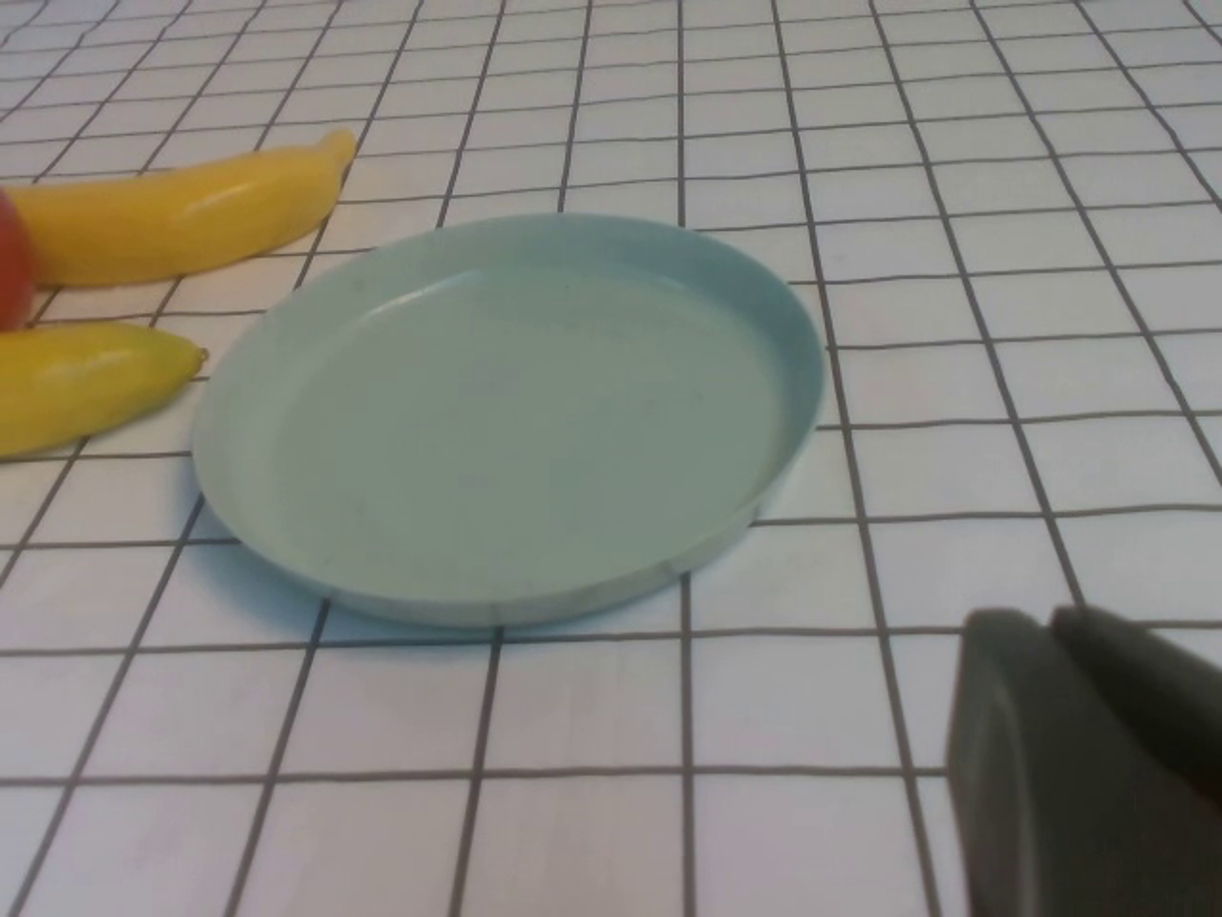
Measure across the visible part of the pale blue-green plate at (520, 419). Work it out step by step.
Physical span ≈ 18.8 cm
Opposite edges: (200, 478), (821, 365)
Span in pixels = √((821 - 200)² + (478 - 365)²) = 631 px
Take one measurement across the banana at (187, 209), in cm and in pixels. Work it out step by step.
Physical span ≈ 3.9 cm
Opposite edges: (181, 169), (198, 270)
Span in pixels = √((198 - 181)² + (270 - 169)²) = 102 px
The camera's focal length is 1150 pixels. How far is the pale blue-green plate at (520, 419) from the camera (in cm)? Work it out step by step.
Depth = focal length × physical span / span in pixels = 1150 × 18.8 / 631 = 34.3 cm
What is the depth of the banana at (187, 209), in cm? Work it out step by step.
Depth = focal length × physical span / span in pixels = 1150 × 3.9 / 102 = 44.0 cm
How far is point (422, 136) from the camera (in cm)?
54.6
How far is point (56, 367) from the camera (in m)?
0.365
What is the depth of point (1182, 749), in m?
0.081
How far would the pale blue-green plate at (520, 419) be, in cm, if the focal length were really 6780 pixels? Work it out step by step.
Depth = focal length × physical span / span in pixels = 6780 × 18.8 / 631 = 202.0 cm
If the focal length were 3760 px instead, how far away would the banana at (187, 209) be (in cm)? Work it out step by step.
Depth = focal length × physical span / span in pixels = 3760 × 3.9 / 102 = 143.8 cm
